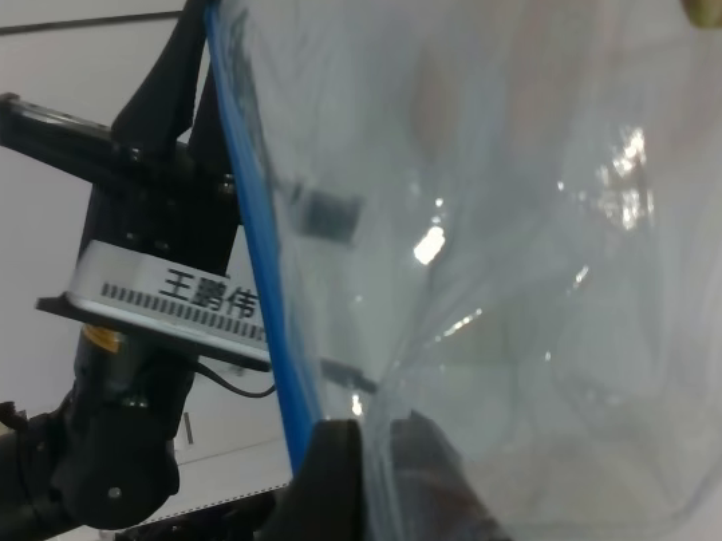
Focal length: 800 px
<question>Could you estimate how far the spot at column 66, row 8 is from the camera?</question>
<answer>67.6 centimetres</answer>
<question>How far is the spot at column 64, row 36 from me, looking through this camera?</question>
<answer>68.8 centimetres</answer>
<question>the depth at the spot at column 38, row 50?</question>
<answer>68.9 centimetres</answer>
<question>how far away is the spot at column 47, row 62 from the camera in this shot</question>
<answer>69.7 centimetres</answer>
<question>Where along the depth axis is the spot at column 23, row 72, counting from the camera?</question>
<answer>69.7 centimetres</answer>
